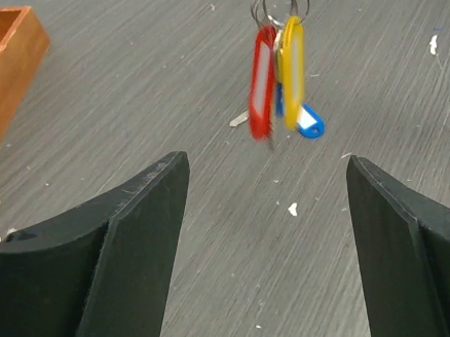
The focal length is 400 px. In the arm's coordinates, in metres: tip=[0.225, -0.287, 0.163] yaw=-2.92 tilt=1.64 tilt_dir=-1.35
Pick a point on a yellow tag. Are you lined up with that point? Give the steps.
Yellow tag: at (291, 72)
Spot straight below the gripper: (283, 300)
Offset right in the image ≈ 0.010 m
Offset up in the image ≈ 0.046 m
Image right, in the arm's axes = (cos(yaw), sin(yaw)) = (cos(-2.92), sin(-2.92)) = (-0.976, -0.220)
Image up, in the arm's axes = (-sin(yaw), cos(yaw)) = (0.220, -0.976)
Move = offset right × image right + offset up × image up = 0.010 × (-0.976, -0.220) + 0.046 × (0.220, -0.976) = (0.000, -0.047) m
Goal = tip + move = (0.225, -0.287) + (0.000, -0.047) = (0.225, -0.334) m
Distance to move = √(0.000² + (-0.047)²) = 0.047 m
Lined up (within 0.02 m)? 0.047 ≥ 0.02, so no
